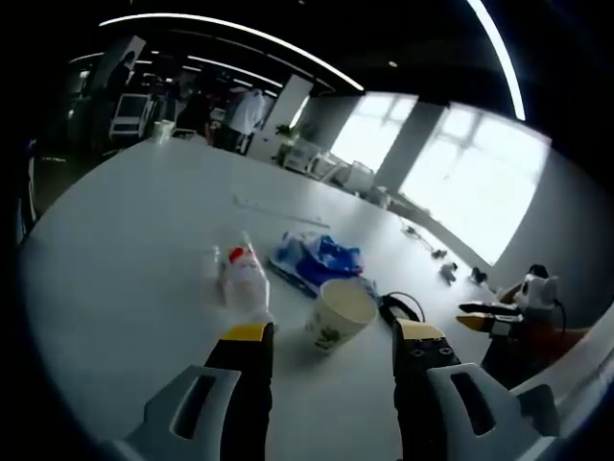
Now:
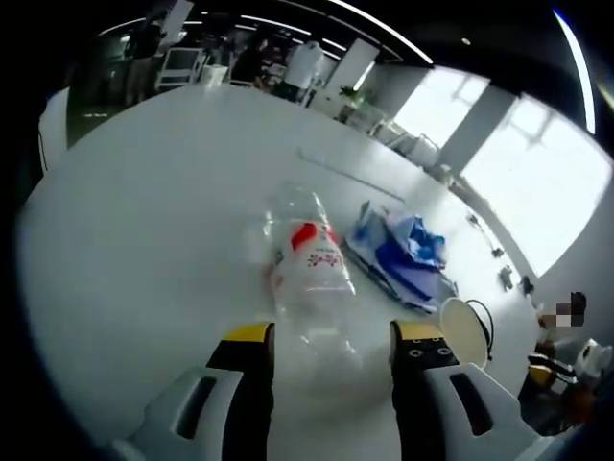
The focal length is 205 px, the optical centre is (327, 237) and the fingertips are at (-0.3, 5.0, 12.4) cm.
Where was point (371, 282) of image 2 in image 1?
[292, 286]
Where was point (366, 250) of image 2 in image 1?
[287, 264]
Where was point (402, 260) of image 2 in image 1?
[319, 269]
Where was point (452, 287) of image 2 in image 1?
[370, 285]
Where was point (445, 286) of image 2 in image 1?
[364, 285]
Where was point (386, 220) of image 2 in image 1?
[303, 242]
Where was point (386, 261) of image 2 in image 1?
[304, 271]
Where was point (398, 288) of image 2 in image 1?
[315, 289]
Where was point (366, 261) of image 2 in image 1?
[286, 272]
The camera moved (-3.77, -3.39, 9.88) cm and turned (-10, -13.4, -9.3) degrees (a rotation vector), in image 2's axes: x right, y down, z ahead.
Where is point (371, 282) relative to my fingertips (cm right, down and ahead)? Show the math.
Same point in image 1: (292, 286)
Lens distortion: too large to triangulate
Estimated depth: about 23.0 cm
Right of the camera: about 5.2 cm
Down from the camera: about 5.3 cm
From the fingertips = (right, down, depth) - fingertips = (5.2, 5.3, 23.0) - (-0.3, 5.0, 12.4) = (5.5, 0.3, 10.6) cm
Between the fingers? no
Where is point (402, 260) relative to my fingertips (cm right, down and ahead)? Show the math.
Same point in image 1: (319, 269)
Lens distortion: too large to triangulate
Estimated depth: about 26.6 cm
Right of the camera: about 10.3 cm
Down from the camera: about 3.2 cm
From the fingertips = (right, down, depth) - fingertips = (10.3, 3.2, 26.6) - (-0.3, 5.0, 12.4) = (10.6, -1.8, 14.2) cm
Between the fingers? no
